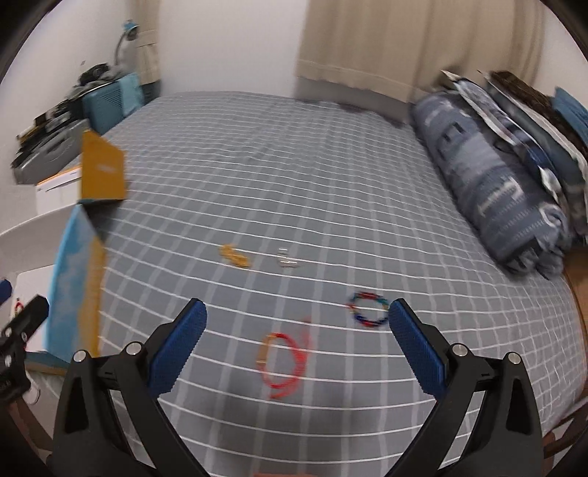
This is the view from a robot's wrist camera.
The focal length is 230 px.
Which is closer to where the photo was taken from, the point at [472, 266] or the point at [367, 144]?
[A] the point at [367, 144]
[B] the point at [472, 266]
B

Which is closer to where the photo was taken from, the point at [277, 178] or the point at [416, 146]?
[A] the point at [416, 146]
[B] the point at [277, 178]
B

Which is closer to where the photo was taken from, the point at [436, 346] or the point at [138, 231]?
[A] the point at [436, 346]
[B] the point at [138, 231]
A

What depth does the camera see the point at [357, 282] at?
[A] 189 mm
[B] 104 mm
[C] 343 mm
C

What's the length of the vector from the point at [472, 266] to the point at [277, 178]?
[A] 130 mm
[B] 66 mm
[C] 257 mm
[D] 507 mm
D

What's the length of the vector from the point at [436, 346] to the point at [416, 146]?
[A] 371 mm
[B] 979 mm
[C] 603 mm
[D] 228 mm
B

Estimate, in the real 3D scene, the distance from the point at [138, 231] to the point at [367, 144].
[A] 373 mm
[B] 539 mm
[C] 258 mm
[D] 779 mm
D

